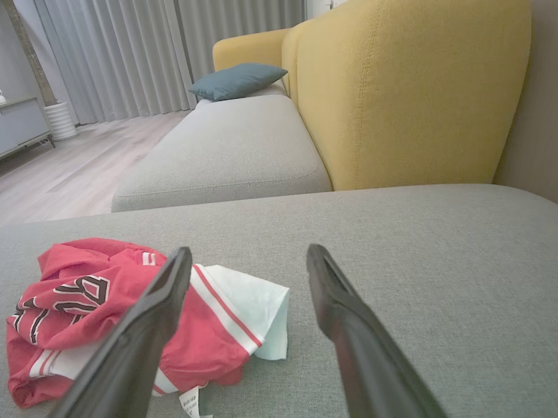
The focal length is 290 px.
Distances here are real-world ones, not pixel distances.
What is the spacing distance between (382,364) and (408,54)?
565 mm

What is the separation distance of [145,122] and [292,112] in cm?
269.8

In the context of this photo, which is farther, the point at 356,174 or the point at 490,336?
the point at 356,174

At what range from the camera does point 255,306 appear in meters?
0.233

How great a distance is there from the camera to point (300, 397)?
0.683ft

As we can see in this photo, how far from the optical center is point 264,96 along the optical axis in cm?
159.4

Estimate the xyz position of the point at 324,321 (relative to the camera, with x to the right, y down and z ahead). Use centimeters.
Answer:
(1.3, 3.4, 8.5)

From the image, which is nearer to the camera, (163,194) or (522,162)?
(522,162)

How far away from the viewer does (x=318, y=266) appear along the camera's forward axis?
9.6 cm

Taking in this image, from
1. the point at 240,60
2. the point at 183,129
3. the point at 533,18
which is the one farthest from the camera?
the point at 240,60

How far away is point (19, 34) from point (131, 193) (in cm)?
337.4

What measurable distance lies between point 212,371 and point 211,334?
0.088 feet

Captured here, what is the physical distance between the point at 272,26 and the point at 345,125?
3.339 m

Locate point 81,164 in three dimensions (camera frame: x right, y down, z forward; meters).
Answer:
(-1.559, -0.358, 2.113)

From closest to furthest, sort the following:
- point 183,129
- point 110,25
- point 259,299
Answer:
point 259,299, point 183,129, point 110,25

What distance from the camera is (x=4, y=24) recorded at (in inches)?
102.43

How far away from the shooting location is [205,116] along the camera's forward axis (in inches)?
49.20

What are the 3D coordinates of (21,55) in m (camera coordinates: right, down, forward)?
(-2.671, -1.621, 2.718)

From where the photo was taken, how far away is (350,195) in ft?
1.617

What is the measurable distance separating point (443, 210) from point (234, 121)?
0.839 metres

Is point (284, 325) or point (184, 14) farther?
point (184, 14)

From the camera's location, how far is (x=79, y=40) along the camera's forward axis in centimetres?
326.2

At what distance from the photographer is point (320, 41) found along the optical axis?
85.4cm
